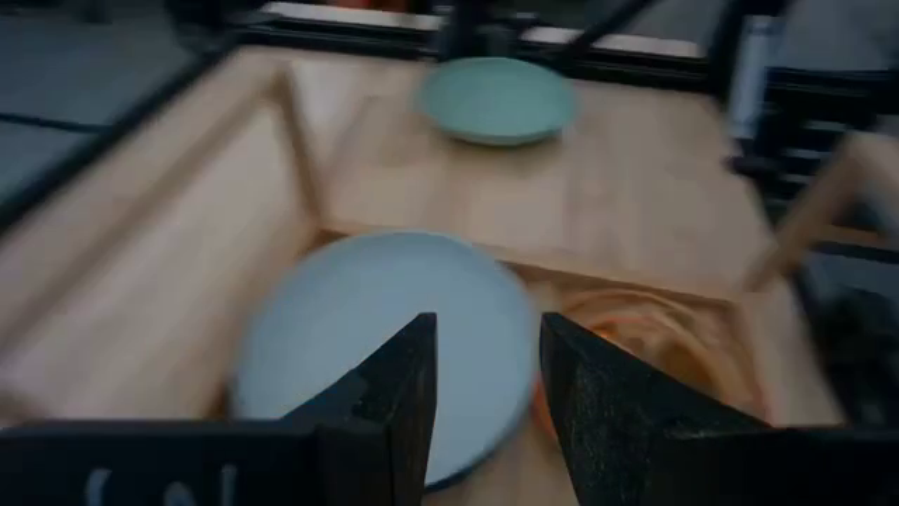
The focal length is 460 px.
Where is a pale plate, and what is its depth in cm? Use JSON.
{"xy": [364, 338], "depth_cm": 34.2}
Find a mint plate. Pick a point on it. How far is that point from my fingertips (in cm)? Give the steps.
Where the fingertips would meet: pixel (494, 336), depth ≈ 11.0 cm
Mint plate: pixel (495, 97), depth ≈ 61.7 cm
Ahead = object depth - fingertip depth = 61.7 - 11.0 = 50.7 cm
Right of the fingertips ≈ 4.8 cm
Down from the fingertips ≈ -23.5 cm
Total distance = √(ahead² + right² + down²) = √(50.7² + 4.8² + (-23.5)²) = 56.1 cm
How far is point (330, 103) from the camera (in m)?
0.605
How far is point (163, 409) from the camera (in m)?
0.314
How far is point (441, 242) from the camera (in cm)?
36.9
